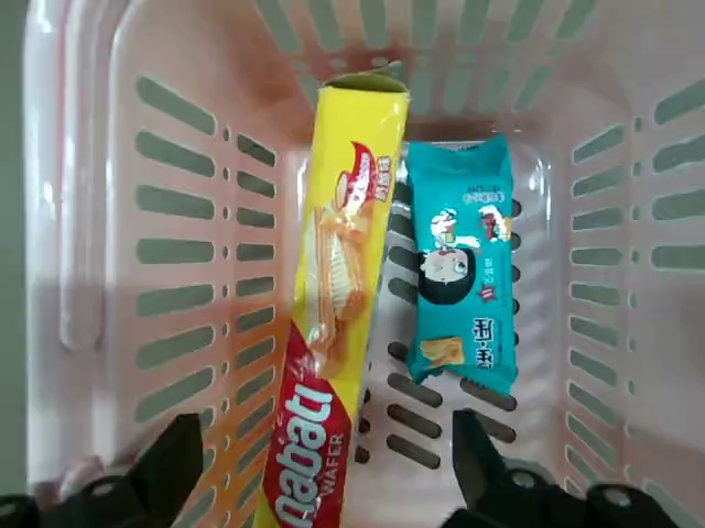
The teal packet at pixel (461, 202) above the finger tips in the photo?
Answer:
Yes.
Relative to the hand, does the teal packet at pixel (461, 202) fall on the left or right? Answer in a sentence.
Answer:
Measured against the claw, the teal packet at pixel (461, 202) lies right.
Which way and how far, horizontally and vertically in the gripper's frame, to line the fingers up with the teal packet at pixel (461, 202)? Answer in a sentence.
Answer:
To center the teal packet at pixel (461, 202) on the tool axis, the gripper moves 2.4 inches to the right and 3.1 inches up.
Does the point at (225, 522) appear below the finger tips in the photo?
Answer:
Yes.
